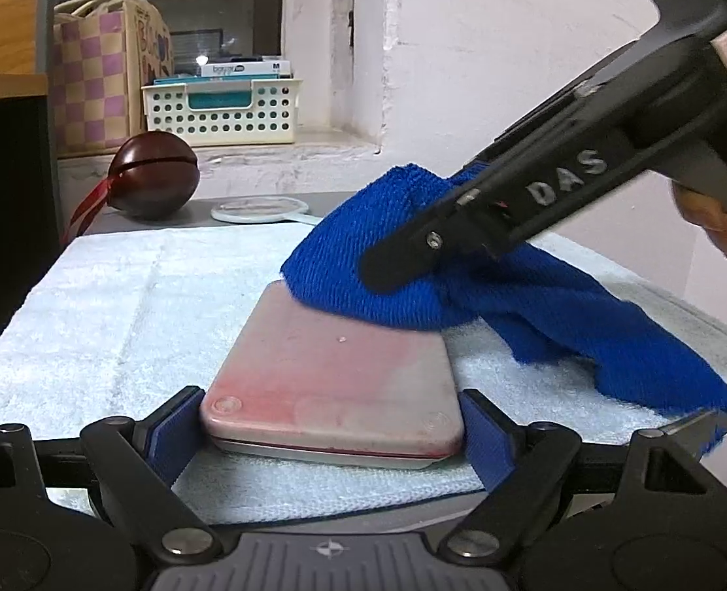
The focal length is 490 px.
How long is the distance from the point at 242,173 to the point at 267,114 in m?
0.084

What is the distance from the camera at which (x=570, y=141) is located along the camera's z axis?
0.356 feet

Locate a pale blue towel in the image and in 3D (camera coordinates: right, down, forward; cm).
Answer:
(129,304), at (-12.5, 0.5, 24.2)

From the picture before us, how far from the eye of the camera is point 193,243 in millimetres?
347

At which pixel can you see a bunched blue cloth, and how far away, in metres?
(482, 277), 0.182 metres

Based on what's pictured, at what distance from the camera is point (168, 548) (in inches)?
2.26

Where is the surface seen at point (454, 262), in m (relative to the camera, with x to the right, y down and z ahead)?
(0.034, -0.012, 0.178)

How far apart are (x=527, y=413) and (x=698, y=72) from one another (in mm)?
129

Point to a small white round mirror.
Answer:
(263, 210)

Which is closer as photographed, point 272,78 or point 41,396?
point 41,396

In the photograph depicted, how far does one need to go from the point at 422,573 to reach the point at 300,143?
2.020ft

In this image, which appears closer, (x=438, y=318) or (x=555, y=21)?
(x=438, y=318)

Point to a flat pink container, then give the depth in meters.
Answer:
(335, 379), 0.162 meters

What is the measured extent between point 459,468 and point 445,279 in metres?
0.070

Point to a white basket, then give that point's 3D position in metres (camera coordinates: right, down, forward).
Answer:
(223,110), at (-0.173, -0.231, 0.566)

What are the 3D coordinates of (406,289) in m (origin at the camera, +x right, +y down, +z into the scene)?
(0.016, -0.002, 0.182)

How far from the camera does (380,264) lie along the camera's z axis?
17.8 cm

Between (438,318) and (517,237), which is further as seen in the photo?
(438,318)

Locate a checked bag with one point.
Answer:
(96,74)

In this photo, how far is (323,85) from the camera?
50.28 inches

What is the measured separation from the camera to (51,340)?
0.200m

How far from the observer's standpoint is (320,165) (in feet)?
1.922

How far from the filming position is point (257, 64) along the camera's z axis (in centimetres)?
61.3
